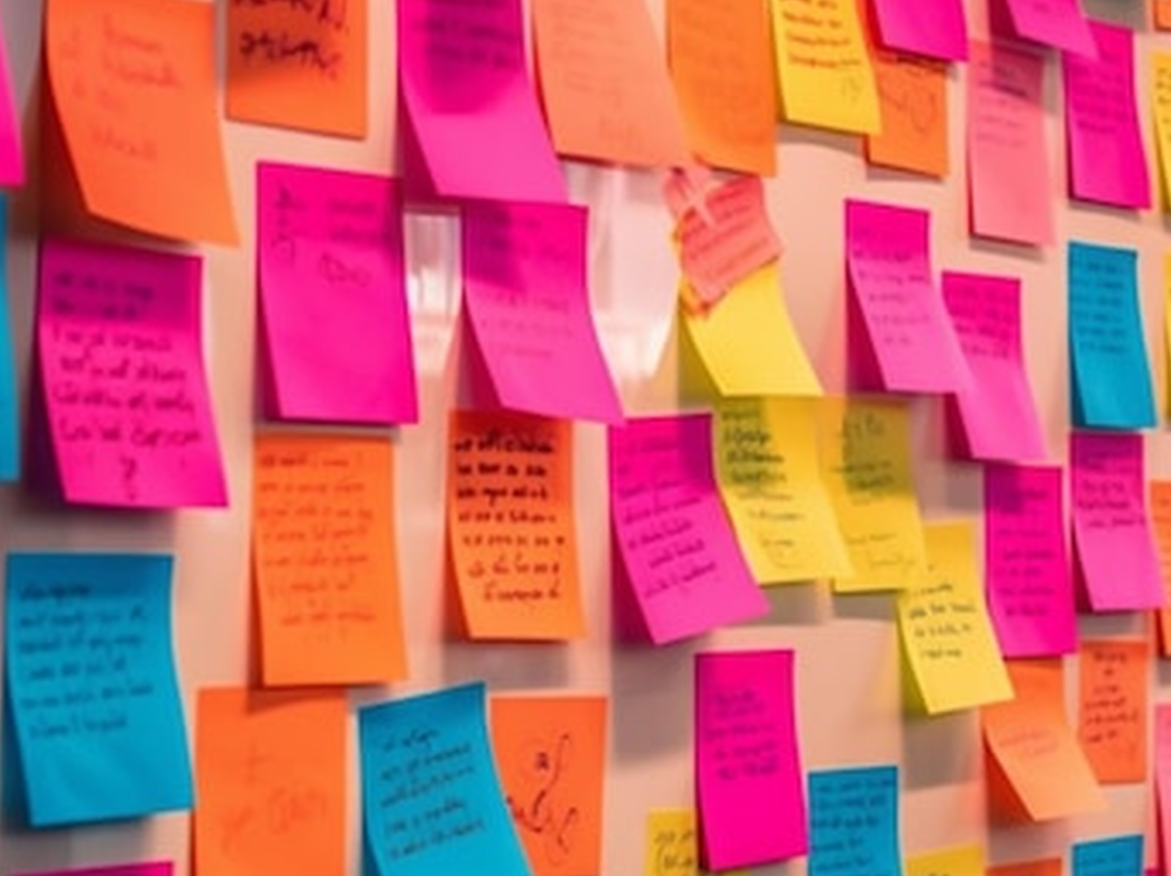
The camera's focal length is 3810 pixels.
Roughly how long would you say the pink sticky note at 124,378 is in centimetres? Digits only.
7.5
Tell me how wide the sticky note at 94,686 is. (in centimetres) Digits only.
7.4
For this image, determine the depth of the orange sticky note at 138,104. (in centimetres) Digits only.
106.3
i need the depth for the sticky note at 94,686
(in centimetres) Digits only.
105.7
